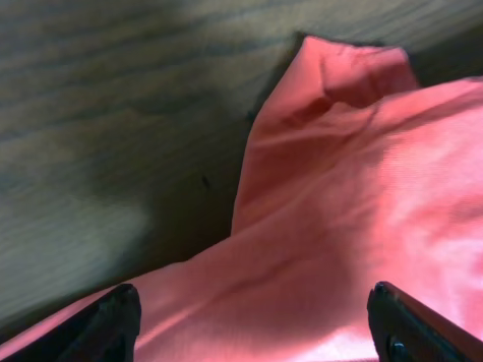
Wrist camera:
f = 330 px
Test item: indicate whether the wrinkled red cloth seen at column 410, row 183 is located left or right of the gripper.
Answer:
That's right.
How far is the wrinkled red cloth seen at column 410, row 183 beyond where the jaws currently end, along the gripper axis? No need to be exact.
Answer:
About 0.07 m along the axis.
